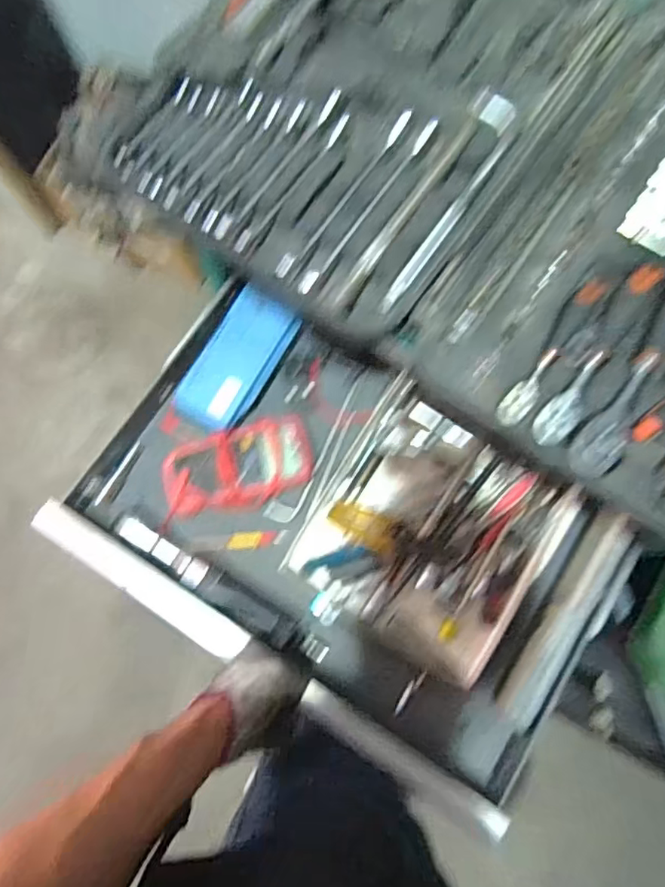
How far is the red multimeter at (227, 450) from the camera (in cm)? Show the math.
Edges: (164, 493), (311, 445)
Physical size across the line of sight ~ 18.9 cm
Apparent size = sqrt((311 - 164)**2 + (493 - 445)**2) = 155 px
Focal length ~ 570 px
Depth = focal length * physical size / apparent size = 570 * 18.9 / 155 = 69.5 cm
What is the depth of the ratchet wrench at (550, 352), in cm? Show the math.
Edges: (602, 275), (502, 425)
Physical size across the line of sight ~ 16.0 cm
Apparent size = sqrt((602 - 502)**2 + (425 - 275)**2) = 180 px
Depth = focal length * physical size / apparent size = 570 * 16.0 / 180 = 50.7 cm
